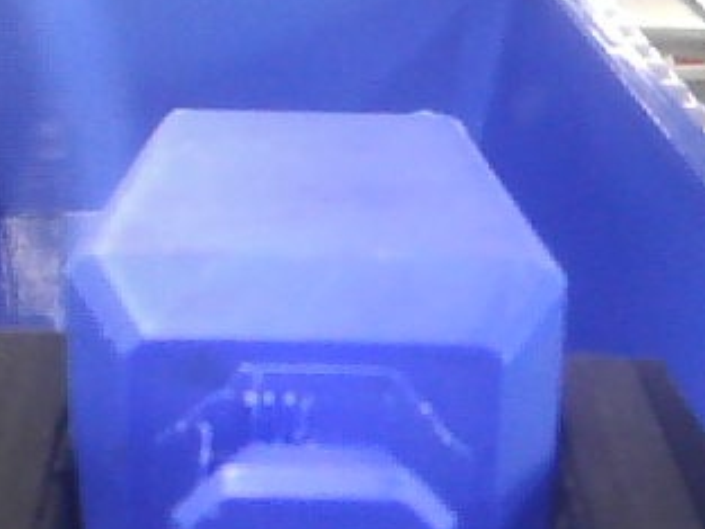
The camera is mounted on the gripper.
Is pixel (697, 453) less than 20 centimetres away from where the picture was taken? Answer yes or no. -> yes
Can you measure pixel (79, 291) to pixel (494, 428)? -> 3.5 centimetres
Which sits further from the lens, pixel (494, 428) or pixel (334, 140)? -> pixel (334, 140)
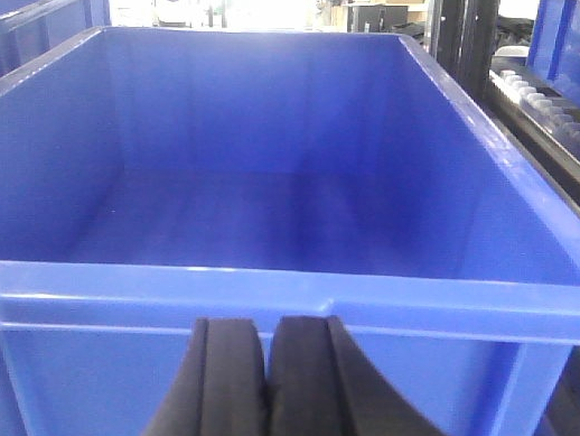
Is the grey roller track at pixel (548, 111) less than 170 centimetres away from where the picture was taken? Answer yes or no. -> yes
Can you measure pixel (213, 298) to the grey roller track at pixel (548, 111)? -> 85.1 centimetres
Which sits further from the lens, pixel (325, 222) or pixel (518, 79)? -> pixel (518, 79)
